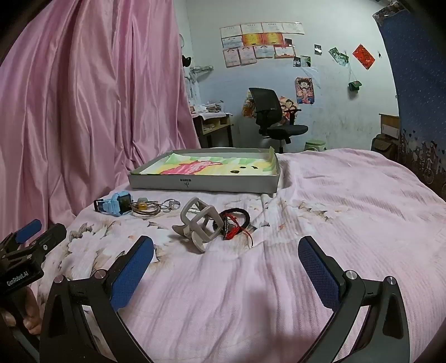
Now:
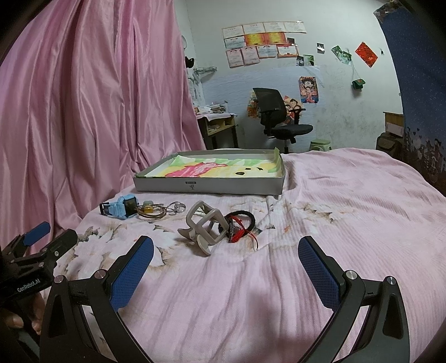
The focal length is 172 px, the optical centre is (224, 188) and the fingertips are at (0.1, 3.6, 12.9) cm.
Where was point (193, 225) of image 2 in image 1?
[187, 222]
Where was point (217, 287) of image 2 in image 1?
[213, 284]
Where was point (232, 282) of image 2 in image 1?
[227, 279]
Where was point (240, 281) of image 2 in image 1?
[236, 278]
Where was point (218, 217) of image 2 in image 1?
[212, 214]
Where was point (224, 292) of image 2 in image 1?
[220, 289]
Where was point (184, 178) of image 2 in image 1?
[179, 175]
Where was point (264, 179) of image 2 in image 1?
[259, 177]
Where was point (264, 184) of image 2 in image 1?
[259, 182]
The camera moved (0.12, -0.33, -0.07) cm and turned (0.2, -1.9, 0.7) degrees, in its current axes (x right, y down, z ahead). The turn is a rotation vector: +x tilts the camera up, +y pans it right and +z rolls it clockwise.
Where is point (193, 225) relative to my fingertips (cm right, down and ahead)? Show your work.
In image 1: (187, 222)
Lens distortion: small
Without the rotation = (187, 222) rotated by (-0.2, 1.9, -0.7) degrees = (193, 223)
Shift in y = 223 − 225 = -2 px, too small to triangulate
Depth ≈ 20.0 cm
Right of the camera = (x − centre x) × depth ÷ focal length = (193 − 224) × 20.0 ÷ 172 = -3.6 cm
Down from the camera = (y − centre y) × depth ÷ focal length = (225 − 188) × 20.0 ÷ 172 = 4.3 cm
Offset = (right, down, depth) − fingertips = (-3.6, 4.3, 20.0) − (0.1, 3.6, 12.9) = (-3.7, 0.7, 7.1) cm
Is that point where the fingertips would close? no
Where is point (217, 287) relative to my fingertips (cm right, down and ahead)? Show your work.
In image 1: (213, 284)
Lens distortion: too large to triangulate
Depth ≈ 13.5 cm
Right of the camera ≈ -0.6 cm
Down from the camera ≈ 8.9 cm
Offset = (right, down, depth) − fingertips = (-0.6, 8.9, 13.5) − (0.1, 3.6, 12.9) = (-0.7, 5.3, 0.6) cm
Is that point where the fingertips would close? no
